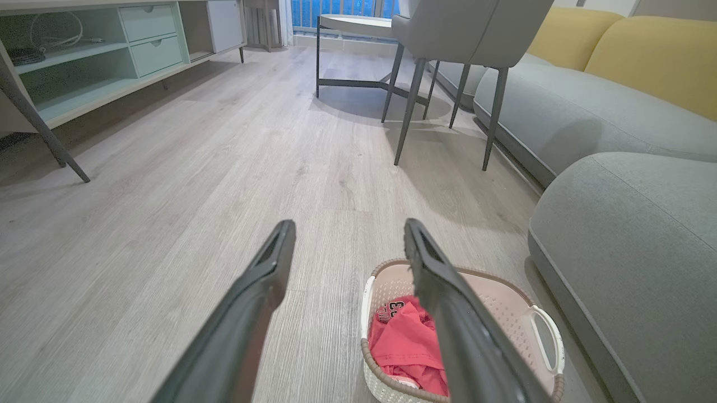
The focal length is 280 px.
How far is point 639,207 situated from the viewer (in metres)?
0.455

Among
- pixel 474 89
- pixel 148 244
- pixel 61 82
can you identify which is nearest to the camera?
pixel 148 244

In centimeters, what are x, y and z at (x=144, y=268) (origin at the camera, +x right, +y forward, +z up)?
(-51.5, 65.0, -19.1)

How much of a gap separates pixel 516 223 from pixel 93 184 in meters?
1.419

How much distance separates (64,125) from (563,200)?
1.934 m

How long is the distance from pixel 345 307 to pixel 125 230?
0.650 meters

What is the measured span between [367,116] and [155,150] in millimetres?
1035

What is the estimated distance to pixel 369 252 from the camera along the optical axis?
746 millimetres

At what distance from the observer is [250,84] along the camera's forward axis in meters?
1.859

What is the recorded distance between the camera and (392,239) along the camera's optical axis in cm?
79.2

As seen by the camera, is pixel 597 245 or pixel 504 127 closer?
pixel 597 245

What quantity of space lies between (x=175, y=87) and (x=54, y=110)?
89.7 cm

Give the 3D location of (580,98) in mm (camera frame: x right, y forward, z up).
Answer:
(814, 969, 336)

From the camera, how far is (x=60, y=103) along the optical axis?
3.185 ft

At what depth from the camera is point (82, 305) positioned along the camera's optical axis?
56.2cm

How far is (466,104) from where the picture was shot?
180.8cm

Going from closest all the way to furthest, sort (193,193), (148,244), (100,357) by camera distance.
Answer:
(100,357) < (148,244) < (193,193)

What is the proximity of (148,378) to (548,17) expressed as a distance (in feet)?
8.985

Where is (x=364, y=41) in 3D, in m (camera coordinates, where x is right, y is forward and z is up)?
(0.087, 3.079, 1.689)

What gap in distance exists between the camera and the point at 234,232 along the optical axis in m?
0.774

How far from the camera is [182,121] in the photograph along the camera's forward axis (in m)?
1.331

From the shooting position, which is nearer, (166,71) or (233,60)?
(166,71)

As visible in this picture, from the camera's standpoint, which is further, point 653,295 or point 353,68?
point 353,68
